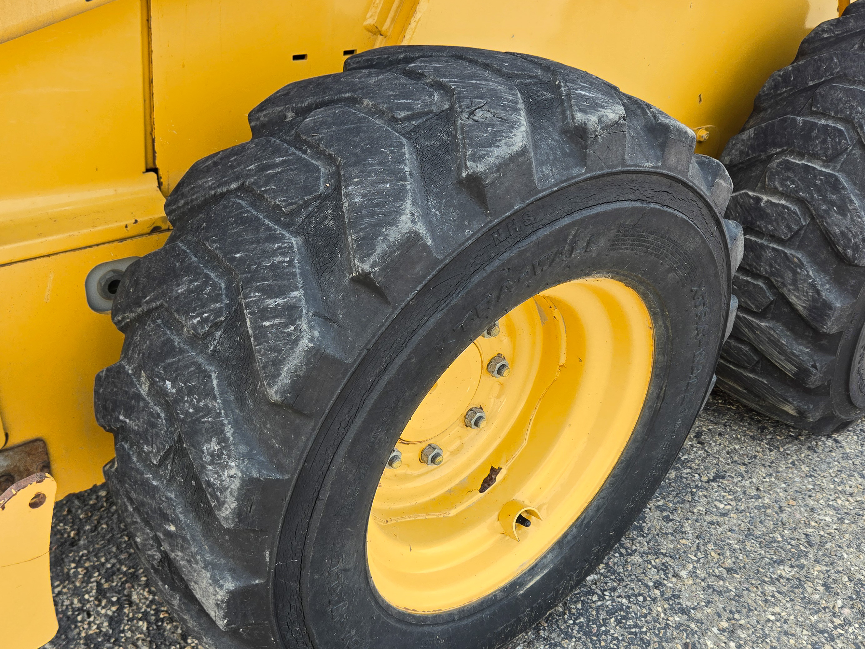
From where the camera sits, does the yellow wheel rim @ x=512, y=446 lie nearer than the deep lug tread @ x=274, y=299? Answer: no
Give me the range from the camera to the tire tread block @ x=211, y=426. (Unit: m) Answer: The depth is 0.822 m.
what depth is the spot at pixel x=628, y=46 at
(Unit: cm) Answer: It's 119.0 cm away.
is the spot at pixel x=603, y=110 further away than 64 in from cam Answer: no
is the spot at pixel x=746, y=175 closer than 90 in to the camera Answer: yes
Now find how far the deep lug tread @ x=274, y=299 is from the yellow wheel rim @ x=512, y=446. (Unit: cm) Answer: About 52.2 cm.
